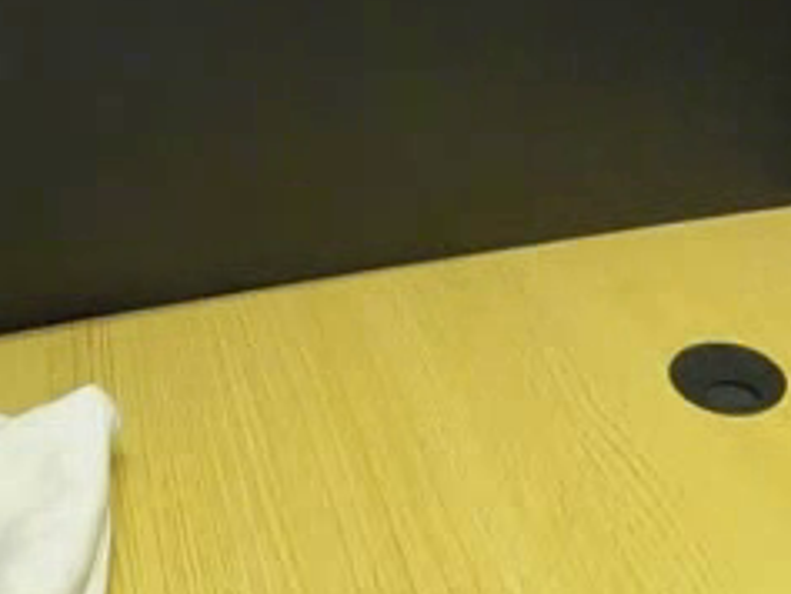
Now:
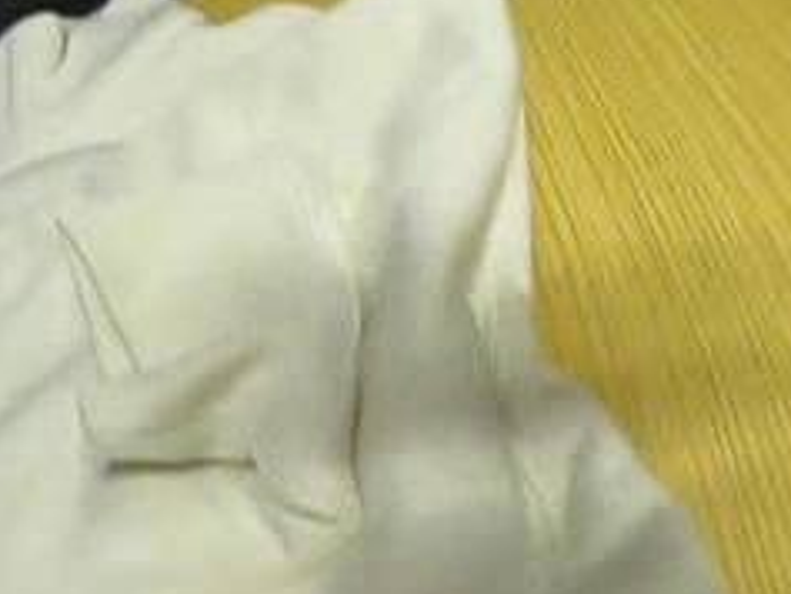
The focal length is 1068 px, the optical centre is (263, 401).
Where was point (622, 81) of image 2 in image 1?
[197, 491]
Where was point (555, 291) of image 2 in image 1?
out of view
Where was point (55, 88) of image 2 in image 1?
out of view
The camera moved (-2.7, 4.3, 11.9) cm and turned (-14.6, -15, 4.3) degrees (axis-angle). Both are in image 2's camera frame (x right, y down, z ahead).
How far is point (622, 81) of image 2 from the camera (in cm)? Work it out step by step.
In image 1: (197, 491)
Lens distortion: too large to triangulate
Estimated depth ≈ 31.3 cm
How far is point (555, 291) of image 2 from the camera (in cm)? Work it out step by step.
In image 1: out of view, so can't triangulate
Estimated depth ≈ 27.4 cm
